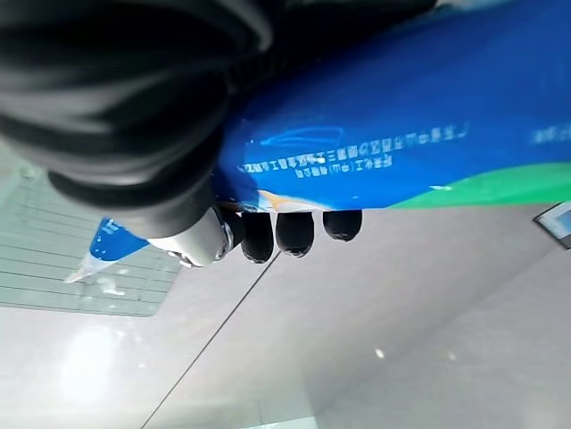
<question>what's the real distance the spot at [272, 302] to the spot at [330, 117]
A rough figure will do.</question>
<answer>They're about 67 cm apart.</answer>
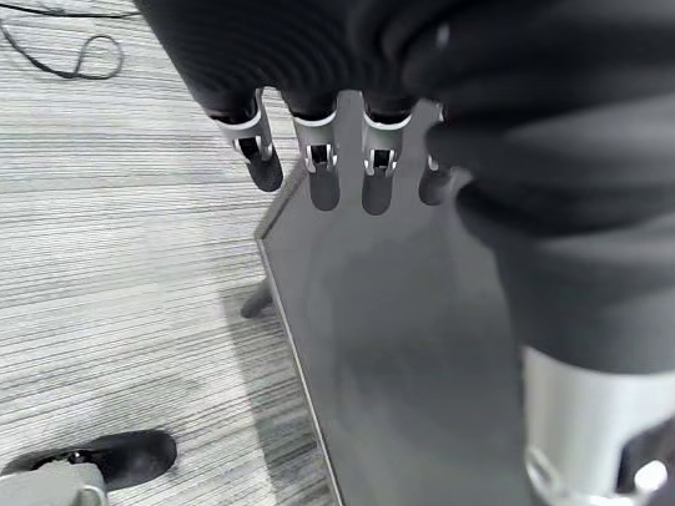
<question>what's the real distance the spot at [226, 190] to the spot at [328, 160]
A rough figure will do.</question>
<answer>They're about 60 cm apart.</answer>
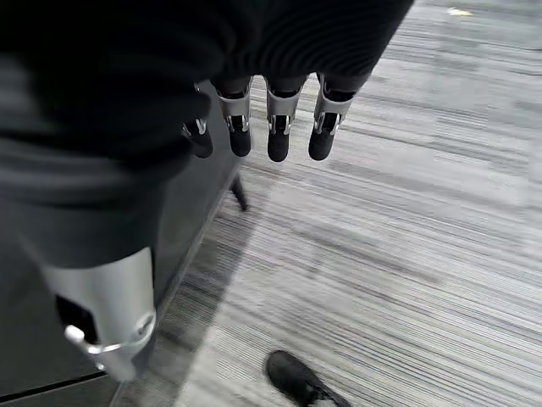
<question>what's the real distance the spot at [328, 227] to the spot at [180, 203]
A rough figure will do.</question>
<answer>They're about 40 cm apart.</answer>
